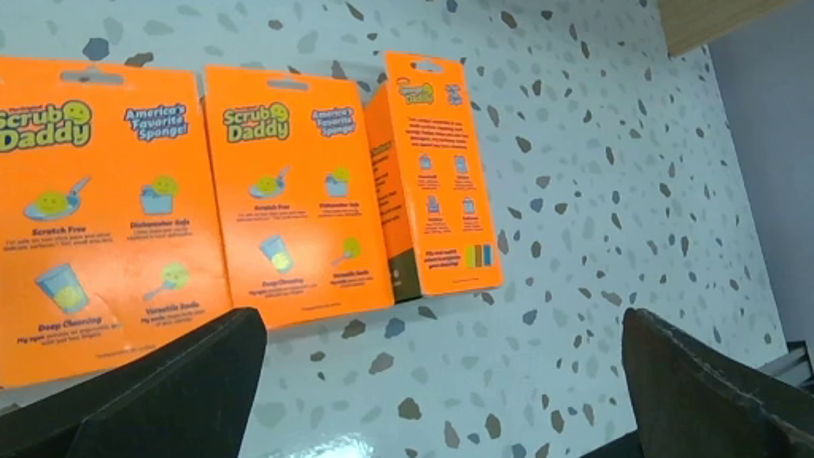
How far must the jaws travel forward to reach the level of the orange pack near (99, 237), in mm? 106 mm.
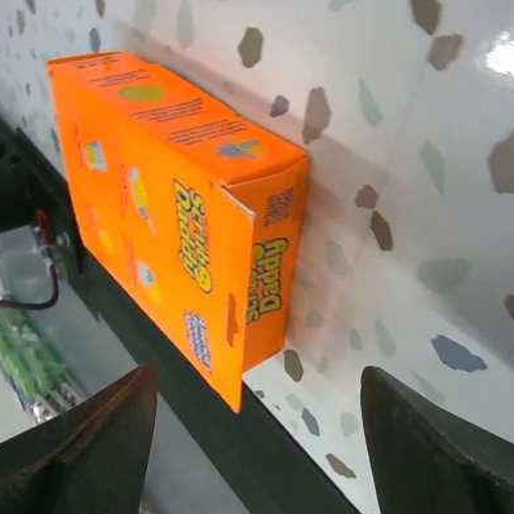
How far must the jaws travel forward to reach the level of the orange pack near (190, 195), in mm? 66 mm.
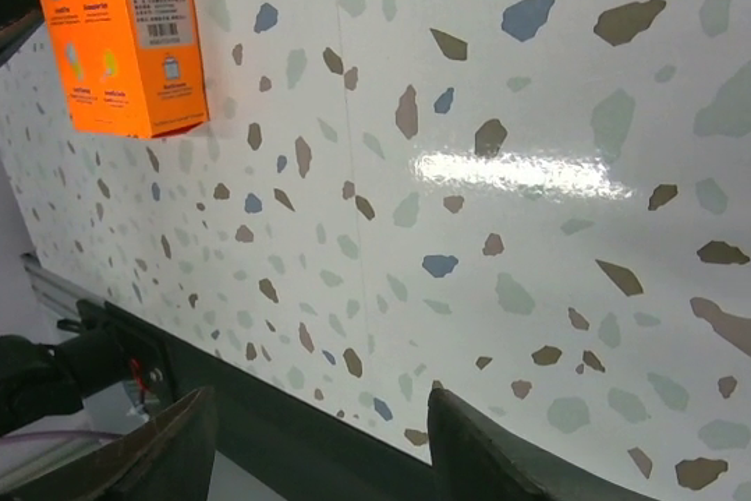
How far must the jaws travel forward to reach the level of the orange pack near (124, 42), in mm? 214 mm.
